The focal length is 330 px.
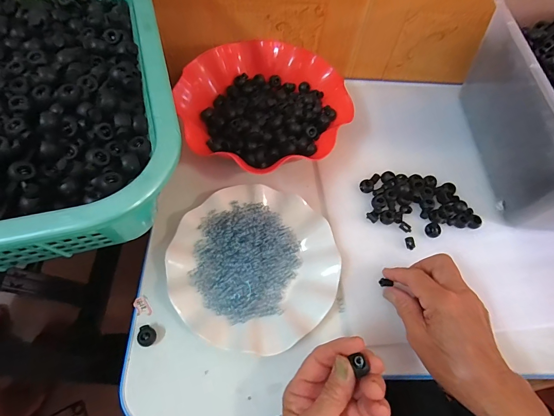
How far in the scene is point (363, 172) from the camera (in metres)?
0.437

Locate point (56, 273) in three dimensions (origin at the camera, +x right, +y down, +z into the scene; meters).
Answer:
(-0.296, 0.088, 0.441)

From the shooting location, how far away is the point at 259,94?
0.465 meters

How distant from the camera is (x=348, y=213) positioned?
410 millimetres

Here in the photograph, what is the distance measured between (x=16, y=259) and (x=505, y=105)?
0.531 m

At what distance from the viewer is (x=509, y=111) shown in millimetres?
402

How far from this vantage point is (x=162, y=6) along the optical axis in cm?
44.3

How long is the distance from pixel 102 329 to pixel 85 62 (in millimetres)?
361

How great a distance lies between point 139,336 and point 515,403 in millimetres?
330

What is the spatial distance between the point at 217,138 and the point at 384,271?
0.873 feet

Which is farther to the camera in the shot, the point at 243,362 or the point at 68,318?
the point at 68,318

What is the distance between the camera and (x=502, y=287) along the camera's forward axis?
386 millimetres

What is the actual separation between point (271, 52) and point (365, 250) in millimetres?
317

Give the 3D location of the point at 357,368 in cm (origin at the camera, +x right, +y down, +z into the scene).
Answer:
(6.5, 13.0, 26.6)

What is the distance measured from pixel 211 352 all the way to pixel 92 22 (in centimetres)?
35.7

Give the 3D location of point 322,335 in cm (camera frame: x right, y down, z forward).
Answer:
(4.8, 13.4, 34.5)

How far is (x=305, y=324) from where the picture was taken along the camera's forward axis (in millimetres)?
327

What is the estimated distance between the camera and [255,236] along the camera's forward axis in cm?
37.0

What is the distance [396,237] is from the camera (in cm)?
39.5

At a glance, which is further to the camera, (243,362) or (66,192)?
(243,362)

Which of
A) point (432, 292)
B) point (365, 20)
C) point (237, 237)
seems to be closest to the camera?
point (432, 292)

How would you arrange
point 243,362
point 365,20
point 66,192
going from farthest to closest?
point 365,20 → point 243,362 → point 66,192

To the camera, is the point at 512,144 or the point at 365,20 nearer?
the point at 512,144
